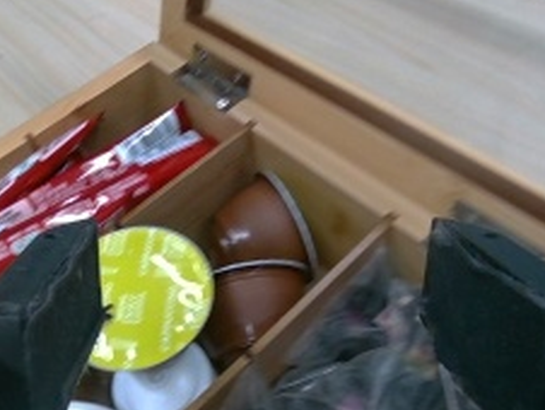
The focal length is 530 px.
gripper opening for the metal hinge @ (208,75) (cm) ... 1.8
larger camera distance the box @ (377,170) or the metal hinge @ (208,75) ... metal hinge
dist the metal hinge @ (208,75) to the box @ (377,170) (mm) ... 92
